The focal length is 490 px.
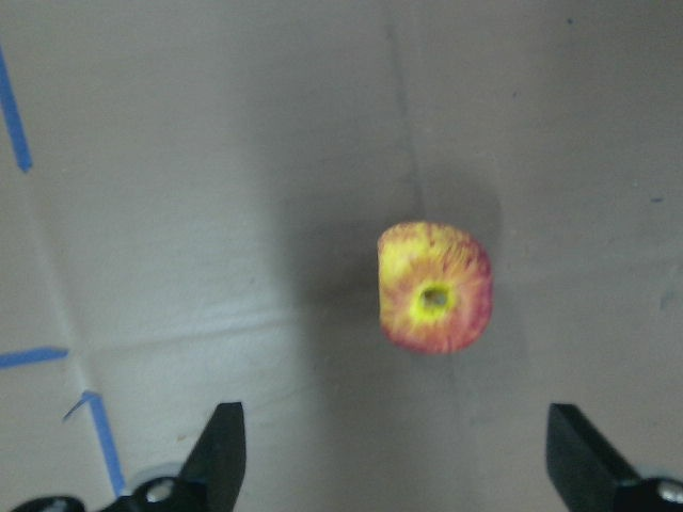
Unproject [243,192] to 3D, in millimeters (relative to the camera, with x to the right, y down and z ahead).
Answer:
(-62, -38, 299)

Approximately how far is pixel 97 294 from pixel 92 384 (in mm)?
61

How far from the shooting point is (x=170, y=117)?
0.29m

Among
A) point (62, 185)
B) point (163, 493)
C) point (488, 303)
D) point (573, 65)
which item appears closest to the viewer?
point (163, 493)

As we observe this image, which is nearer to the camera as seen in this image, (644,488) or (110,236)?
(644,488)

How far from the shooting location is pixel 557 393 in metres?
0.31

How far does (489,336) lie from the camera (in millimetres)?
304

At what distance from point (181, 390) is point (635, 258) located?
0.29m

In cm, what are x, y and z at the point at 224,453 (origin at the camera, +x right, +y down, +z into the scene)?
(-3.1, 5.1, 12.6)

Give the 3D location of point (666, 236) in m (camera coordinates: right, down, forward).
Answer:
(0.189, -0.011, 0.291)

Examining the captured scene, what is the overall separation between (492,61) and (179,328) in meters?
0.25

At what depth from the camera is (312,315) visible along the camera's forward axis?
0.31m

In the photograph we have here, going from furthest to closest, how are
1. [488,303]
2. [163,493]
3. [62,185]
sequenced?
[62,185] > [488,303] > [163,493]

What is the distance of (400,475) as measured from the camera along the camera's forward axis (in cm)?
32.0

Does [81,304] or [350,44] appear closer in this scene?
[350,44]

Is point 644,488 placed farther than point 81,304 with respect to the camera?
No

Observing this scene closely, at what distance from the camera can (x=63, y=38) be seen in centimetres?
29.2

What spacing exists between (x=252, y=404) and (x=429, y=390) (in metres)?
0.11

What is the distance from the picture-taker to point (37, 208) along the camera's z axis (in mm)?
309

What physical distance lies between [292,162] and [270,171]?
0.01 m

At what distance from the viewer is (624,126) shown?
0.28 meters

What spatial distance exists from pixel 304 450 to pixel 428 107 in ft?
0.75

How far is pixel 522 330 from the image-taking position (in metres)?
0.30
